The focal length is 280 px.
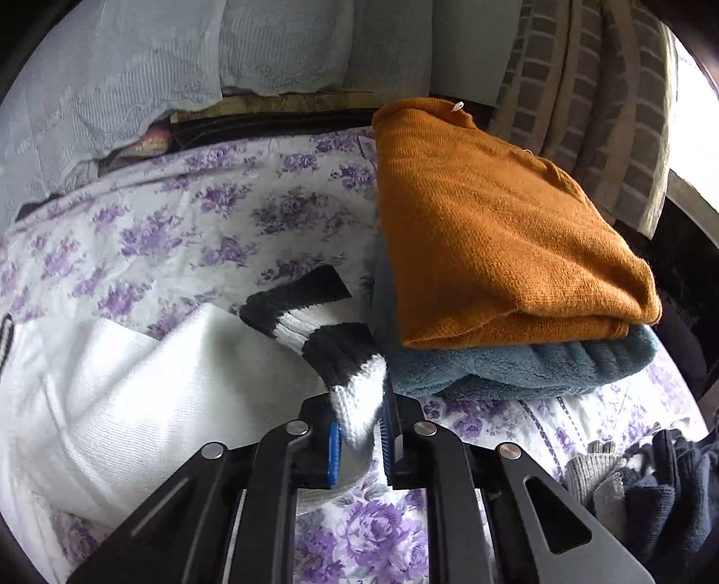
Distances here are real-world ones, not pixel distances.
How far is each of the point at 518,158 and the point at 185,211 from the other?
0.29m

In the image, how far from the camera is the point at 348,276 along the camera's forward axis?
0.618 feet

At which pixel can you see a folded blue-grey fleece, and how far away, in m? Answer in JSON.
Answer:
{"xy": [517, 364], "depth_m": 0.102}

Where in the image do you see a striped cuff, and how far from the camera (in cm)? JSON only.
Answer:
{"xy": [324, 328], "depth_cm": 9.5}

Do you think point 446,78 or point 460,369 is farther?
point 446,78

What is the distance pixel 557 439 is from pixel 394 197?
0.518 ft

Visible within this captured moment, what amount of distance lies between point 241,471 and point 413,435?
0.05 metres

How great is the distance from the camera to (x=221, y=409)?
111 millimetres

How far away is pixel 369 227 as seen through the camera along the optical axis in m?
0.24

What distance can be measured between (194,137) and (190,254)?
346 mm

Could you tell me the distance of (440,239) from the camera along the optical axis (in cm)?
9.5

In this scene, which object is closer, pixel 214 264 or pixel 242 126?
pixel 214 264

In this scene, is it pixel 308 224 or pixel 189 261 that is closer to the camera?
pixel 189 261

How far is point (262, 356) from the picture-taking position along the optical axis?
131 mm

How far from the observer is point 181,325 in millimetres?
114

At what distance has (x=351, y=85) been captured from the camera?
1.370 feet

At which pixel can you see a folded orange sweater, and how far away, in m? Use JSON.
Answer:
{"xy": [494, 234], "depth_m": 0.088}

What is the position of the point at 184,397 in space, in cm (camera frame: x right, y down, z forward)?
(-8.2, 4.2, 10.4)

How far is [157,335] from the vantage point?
135 millimetres

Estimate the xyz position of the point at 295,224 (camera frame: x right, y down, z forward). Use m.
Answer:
(-0.061, -0.076, 0.243)
